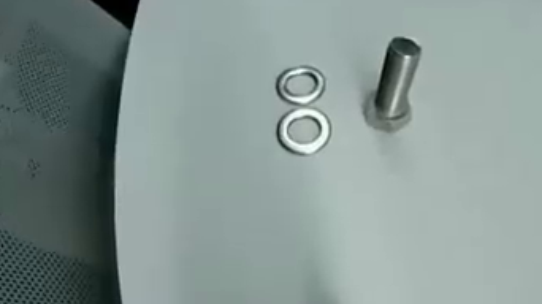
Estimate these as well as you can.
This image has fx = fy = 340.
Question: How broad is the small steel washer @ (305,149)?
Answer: 3.5 cm

